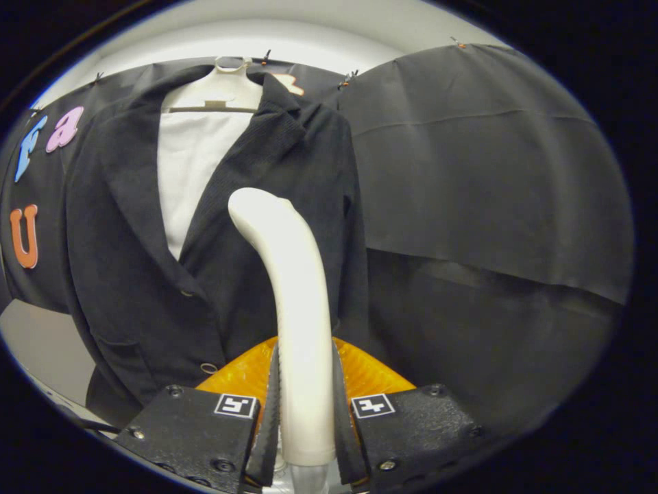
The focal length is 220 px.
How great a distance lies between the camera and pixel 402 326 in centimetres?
53.8

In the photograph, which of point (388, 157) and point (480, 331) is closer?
point (480, 331)

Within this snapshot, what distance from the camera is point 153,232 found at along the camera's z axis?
14.7 cm

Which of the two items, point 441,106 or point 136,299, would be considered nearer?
point 136,299

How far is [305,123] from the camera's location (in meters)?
0.24

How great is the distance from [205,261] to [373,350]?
685mm

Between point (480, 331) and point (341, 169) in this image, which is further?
point (480, 331)

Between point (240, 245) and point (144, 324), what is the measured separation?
0.15 m

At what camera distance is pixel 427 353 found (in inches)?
18.44

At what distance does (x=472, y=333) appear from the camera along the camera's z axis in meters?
0.36

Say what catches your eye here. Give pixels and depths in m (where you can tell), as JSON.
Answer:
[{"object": "dark jacket", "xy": [140, 274], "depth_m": 0.155}, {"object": "pale hanger", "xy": [223, 89]}, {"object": "white garment steamer", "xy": [293, 302]}]

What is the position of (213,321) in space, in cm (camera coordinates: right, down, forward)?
(-12.3, 9.2, 20.2)

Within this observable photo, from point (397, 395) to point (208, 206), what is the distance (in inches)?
8.28

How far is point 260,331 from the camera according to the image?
22.9cm

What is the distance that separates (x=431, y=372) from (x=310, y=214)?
0.56 m

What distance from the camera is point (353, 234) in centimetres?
30.2

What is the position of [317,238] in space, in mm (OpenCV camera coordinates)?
(-13, -11, 254)

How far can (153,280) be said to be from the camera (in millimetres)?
165
